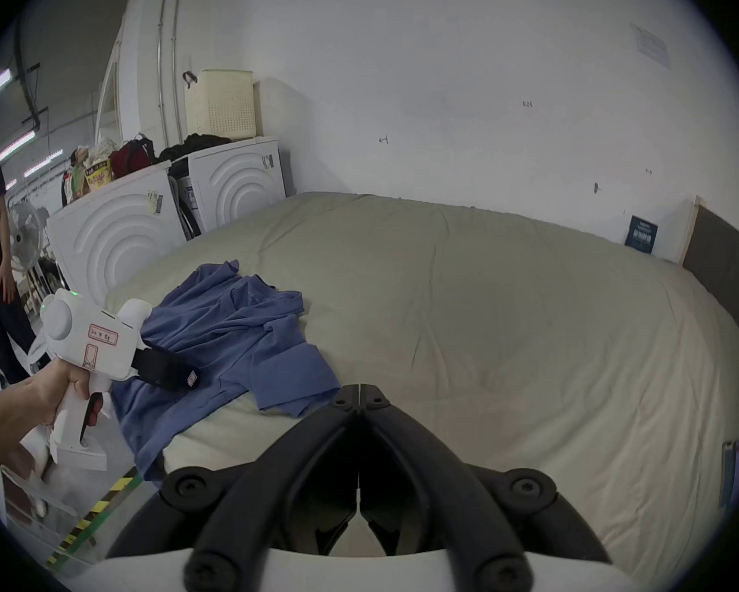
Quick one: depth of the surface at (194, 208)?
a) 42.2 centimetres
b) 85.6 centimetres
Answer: b
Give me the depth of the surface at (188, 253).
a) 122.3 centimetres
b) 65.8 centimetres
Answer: b
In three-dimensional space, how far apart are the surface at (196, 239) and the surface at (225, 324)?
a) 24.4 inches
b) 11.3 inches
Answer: a
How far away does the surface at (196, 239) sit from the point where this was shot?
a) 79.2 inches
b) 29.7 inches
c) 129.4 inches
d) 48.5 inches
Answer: b
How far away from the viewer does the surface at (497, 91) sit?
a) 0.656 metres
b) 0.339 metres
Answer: a
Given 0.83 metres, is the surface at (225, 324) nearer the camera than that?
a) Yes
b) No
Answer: a
